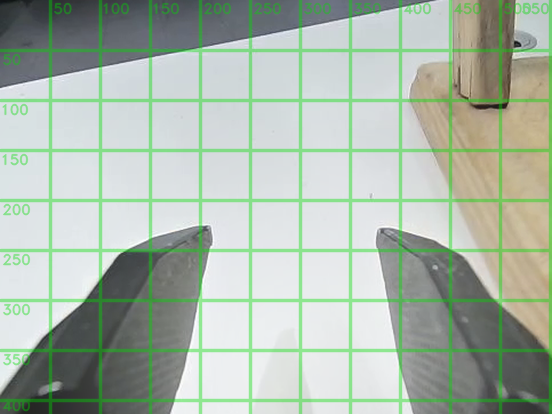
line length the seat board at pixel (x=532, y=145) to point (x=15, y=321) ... 10 inches
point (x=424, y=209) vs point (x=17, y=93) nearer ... point (x=424, y=209)
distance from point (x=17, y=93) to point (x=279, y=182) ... 11 inches
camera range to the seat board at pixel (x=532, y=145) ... 6 inches
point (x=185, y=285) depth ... 3 inches
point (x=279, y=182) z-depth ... 8 inches
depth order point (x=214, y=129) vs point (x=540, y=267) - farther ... point (x=214, y=129)
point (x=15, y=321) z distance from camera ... 6 inches
